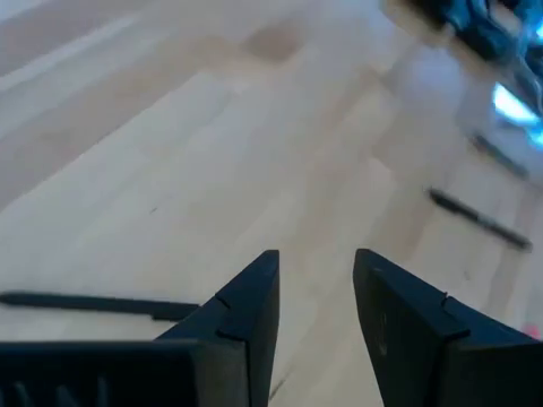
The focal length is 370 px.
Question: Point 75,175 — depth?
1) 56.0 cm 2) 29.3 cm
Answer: 2

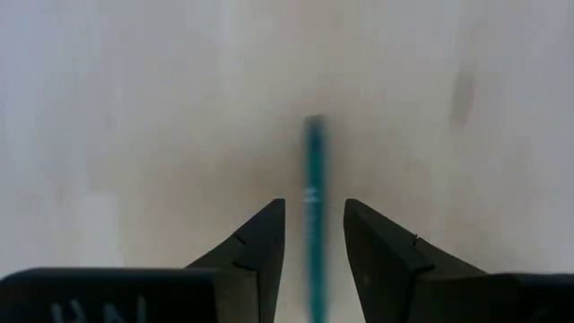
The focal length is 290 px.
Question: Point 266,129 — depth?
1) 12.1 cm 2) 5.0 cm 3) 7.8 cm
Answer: 1

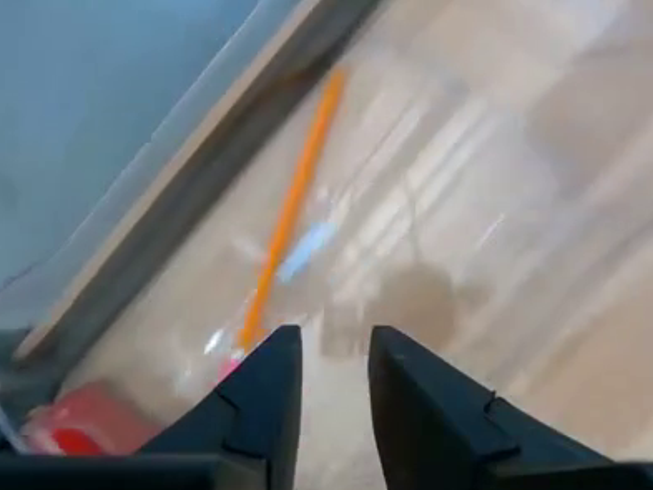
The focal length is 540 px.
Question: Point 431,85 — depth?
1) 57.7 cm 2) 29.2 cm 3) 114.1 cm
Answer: 2

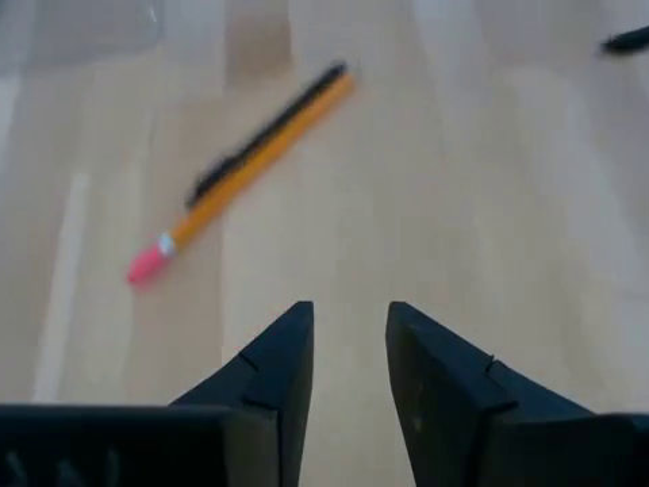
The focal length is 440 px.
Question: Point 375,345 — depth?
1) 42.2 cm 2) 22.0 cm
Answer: 2

